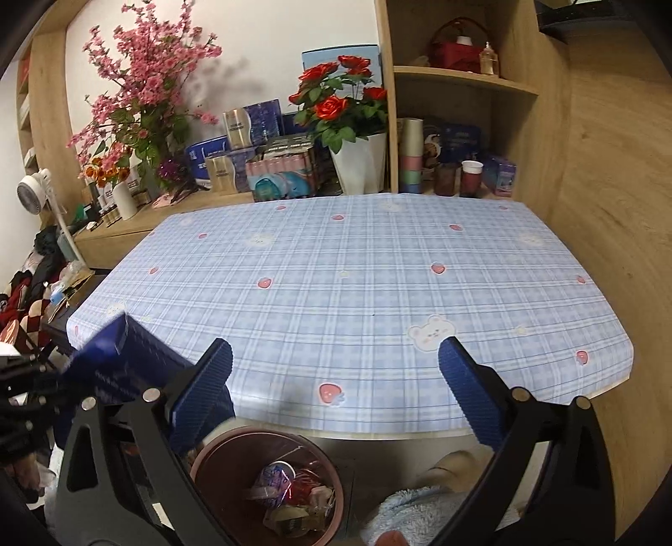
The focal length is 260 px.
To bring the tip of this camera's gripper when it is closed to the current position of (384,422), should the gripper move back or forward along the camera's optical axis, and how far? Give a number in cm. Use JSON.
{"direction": "forward", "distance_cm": 11.2}

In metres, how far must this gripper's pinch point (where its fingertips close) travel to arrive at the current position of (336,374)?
0.181

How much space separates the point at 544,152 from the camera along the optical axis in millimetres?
499

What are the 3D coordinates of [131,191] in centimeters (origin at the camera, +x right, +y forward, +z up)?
(-114.8, 106.1, 43.3)

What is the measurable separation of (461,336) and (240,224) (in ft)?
1.856

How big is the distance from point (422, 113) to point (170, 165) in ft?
3.624

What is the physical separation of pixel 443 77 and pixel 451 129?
0.933 feet

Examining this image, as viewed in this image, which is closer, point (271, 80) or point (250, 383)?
point (250, 383)

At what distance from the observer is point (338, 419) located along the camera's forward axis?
0.817 ft

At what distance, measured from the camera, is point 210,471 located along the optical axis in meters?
0.323

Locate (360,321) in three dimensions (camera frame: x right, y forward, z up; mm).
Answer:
(32, 349, -71)

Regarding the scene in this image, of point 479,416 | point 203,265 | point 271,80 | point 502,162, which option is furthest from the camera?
point 271,80

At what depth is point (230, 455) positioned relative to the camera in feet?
1.214

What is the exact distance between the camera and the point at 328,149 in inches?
33.52

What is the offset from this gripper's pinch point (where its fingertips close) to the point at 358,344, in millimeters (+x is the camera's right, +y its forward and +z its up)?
(27, 190, -59)

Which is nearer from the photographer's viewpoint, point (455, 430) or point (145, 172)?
point (455, 430)

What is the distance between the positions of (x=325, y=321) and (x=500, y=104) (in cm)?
92.0

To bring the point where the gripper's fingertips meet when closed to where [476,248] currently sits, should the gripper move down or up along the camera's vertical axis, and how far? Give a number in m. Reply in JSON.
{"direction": "up", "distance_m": 0.076}

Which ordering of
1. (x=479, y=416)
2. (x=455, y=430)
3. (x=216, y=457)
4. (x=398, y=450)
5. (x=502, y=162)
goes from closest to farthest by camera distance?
(x=479, y=416)
(x=455, y=430)
(x=216, y=457)
(x=398, y=450)
(x=502, y=162)

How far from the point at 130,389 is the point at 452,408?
29.9cm

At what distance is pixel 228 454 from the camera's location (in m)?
0.367

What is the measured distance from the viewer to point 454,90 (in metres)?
0.714

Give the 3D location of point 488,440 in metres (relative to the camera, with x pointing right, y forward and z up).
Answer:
(0.051, 0.062, -0.058)

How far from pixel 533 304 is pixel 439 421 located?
24.9 centimetres

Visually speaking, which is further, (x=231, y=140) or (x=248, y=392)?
(x=231, y=140)

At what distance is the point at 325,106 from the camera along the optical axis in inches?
20.87

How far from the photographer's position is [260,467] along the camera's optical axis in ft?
1.469
